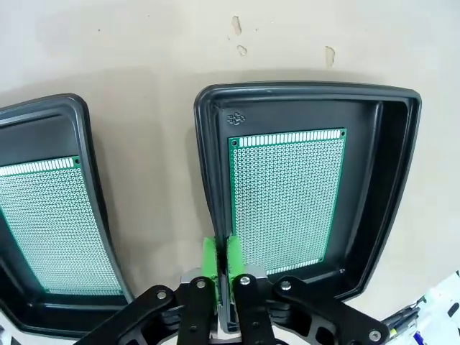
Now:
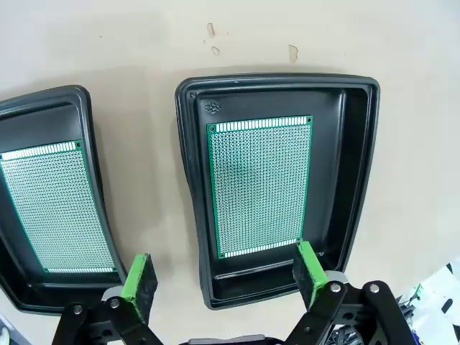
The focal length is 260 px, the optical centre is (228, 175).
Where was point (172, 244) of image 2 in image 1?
[186, 267]
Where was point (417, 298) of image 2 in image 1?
[424, 301]
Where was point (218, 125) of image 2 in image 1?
[241, 139]
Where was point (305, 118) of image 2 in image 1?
[338, 131]
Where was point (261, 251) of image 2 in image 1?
[281, 272]
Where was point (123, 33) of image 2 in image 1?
[128, 27]
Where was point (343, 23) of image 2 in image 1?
[381, 25]
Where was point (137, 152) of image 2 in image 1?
[146, 169]
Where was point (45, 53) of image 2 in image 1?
[35, 52]
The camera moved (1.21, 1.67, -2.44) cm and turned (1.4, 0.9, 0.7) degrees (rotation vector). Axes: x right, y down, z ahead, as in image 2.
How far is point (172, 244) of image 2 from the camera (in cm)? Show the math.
In image 1: (186, 267)
Lens distortion: too large to triangulate
Estimated depth ≈ 20.4 cm
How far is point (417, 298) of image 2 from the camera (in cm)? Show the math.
In image 1: (424, 301)
Lens distortion: too large to triangulate
Estimated depth ≈ 65.5 cm
